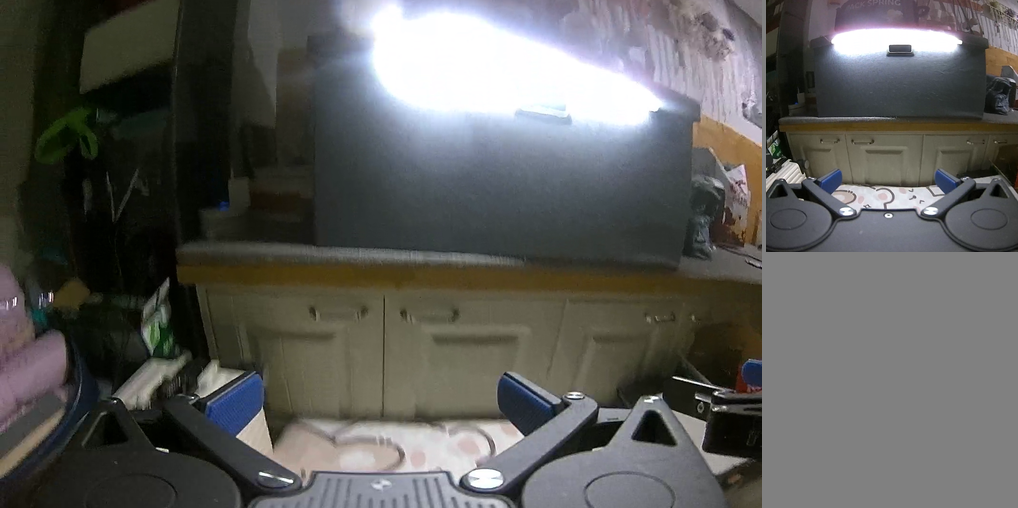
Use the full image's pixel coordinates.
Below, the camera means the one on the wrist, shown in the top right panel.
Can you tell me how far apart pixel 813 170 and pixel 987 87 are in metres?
1.103

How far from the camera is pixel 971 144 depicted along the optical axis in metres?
0.622

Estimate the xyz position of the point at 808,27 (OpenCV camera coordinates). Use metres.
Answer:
(-0.622, -0.757, 0.765)

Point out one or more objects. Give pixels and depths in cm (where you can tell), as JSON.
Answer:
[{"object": "patterned cloth", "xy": [886, 196], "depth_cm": 62.8}, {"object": "ribbed pale suitcase", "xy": [769, 183]}, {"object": "cabinet", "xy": [886, 155], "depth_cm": 66.3}, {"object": "dark felt panel", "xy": [900, 81], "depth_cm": 52.7}, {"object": "bright light bar", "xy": [896, 36], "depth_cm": 46.8}]

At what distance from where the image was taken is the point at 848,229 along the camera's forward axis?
4.2cm

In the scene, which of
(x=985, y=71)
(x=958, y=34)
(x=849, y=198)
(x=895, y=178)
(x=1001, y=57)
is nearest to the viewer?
(x=958, y=34)

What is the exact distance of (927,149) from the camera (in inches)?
25.33

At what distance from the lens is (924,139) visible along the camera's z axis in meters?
0.628

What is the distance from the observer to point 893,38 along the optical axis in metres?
0.475

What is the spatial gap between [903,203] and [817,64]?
720 mm

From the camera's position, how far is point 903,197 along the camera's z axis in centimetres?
61.6

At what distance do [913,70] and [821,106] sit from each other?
1.345 feet

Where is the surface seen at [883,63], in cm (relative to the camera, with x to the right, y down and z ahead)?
(-3.3, -23.5, 51.1)

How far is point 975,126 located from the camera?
56.8 centimetres

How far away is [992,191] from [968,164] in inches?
27.69

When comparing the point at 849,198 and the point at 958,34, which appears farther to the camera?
the point at 849,198

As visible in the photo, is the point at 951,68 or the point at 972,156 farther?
the point at 972,156

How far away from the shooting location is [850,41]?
48.5 cm
